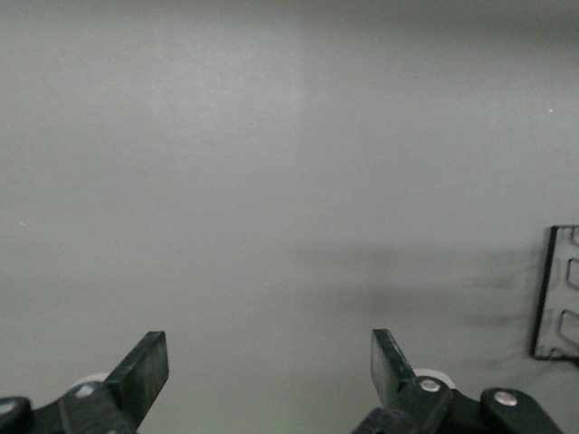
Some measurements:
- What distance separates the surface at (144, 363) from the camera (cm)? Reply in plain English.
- From the lens, the surface at (144, 363) is about 12.8 cm away.
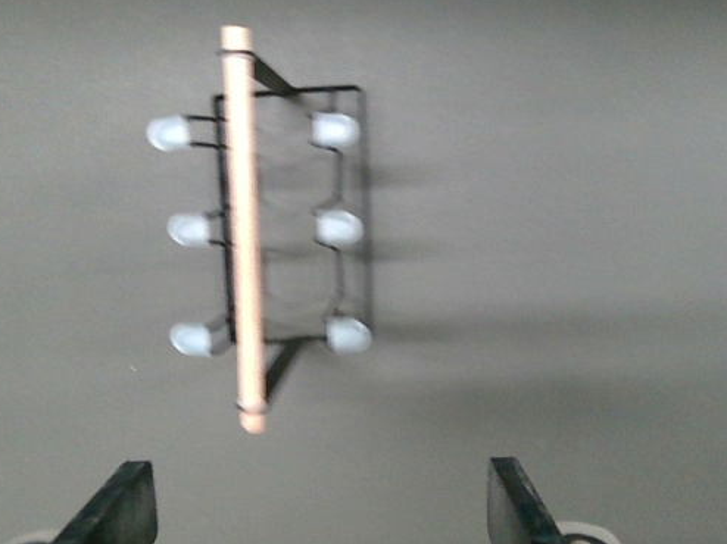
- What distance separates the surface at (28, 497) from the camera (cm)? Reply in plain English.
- From the lens, the surface at (28, 497) is about 57.7 cm away.
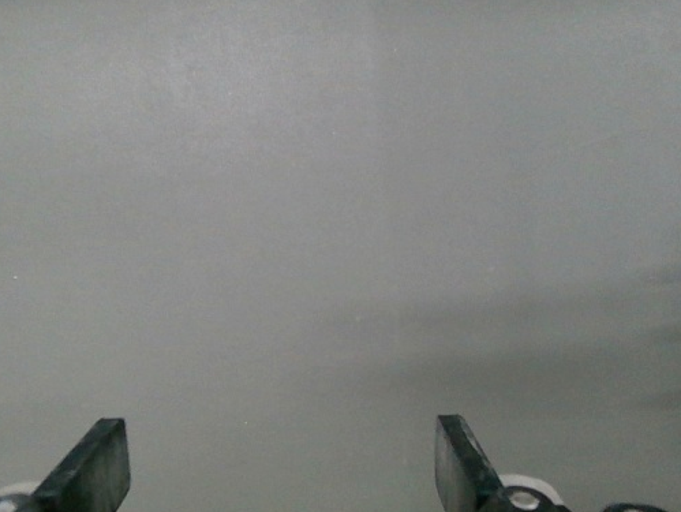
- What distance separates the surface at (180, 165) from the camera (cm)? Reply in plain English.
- From the lens, the surface at (180, 165) is about 57.4 cm away.
